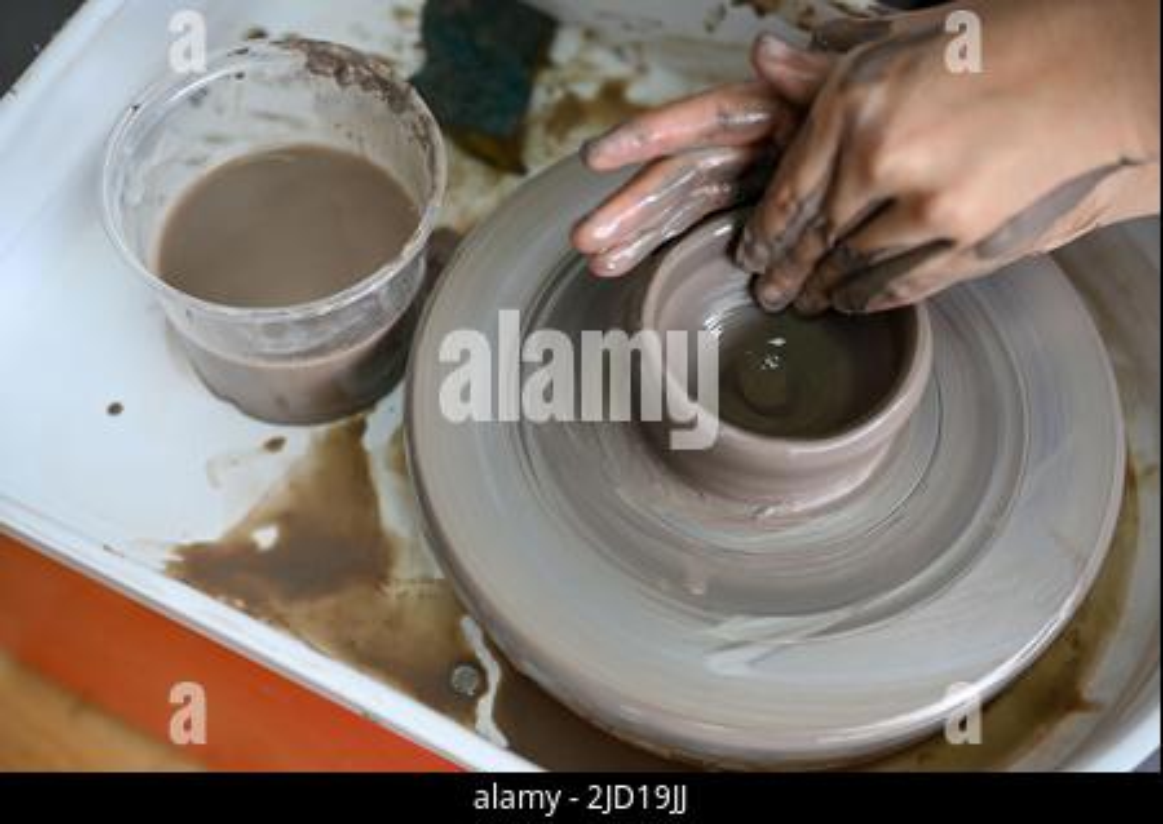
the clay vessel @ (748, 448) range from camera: 65.5 cm.
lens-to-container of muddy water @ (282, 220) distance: 79.2 cm.
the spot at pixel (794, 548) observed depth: 69.0 cm.
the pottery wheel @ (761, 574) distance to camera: 68.6 cm.
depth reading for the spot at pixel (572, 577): 68.8 cm.
